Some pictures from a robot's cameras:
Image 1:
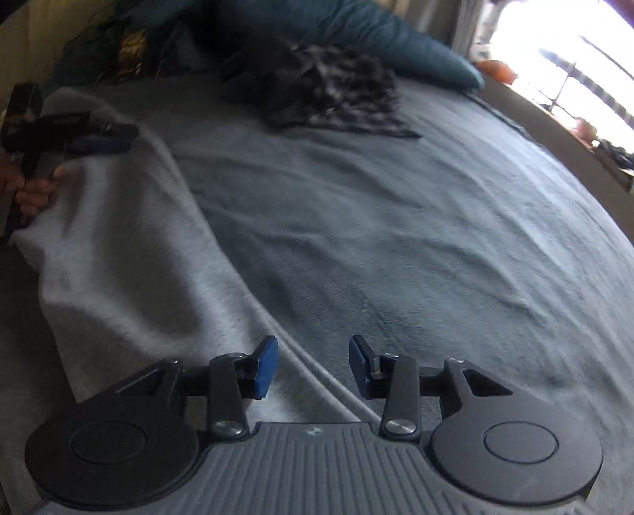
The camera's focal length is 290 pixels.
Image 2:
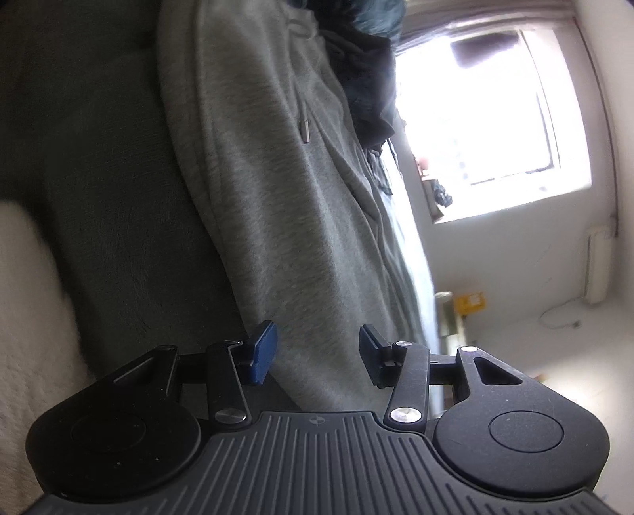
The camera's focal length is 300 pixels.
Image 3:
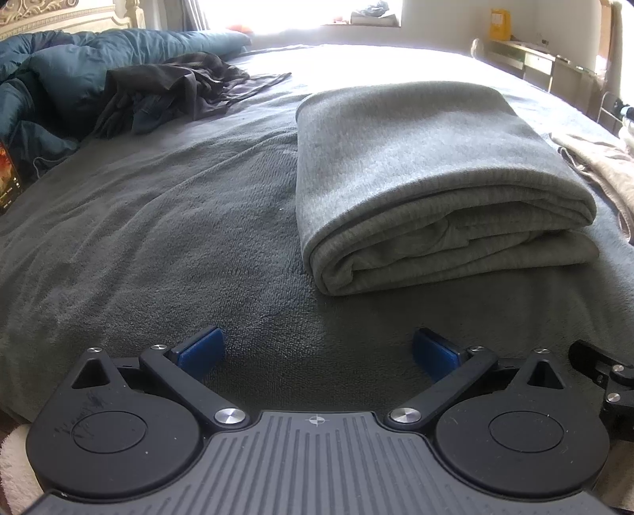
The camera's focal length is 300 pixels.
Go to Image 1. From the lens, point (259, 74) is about four hundred twenty-five millimetres away.
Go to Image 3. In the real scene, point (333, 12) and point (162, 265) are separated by two thousand five hundred eighty-two millimetres, point to point.
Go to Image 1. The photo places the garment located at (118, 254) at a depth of one hundred eighty-three millimetres.
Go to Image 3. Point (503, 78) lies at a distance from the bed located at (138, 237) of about one thousand one hundred eleven millimetres.
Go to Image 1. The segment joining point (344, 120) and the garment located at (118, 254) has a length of four hundred thirty-eight millimetres.
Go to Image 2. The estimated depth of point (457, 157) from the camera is two thousand four hundred eighty-one millimetres.
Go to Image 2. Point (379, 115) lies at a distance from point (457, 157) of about two thousand four hundred thirty-seven millimetres.
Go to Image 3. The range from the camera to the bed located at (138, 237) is two hundred seven millimetres.
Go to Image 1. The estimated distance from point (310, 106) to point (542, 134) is one thousand seven hundred twenty-two millimetres.
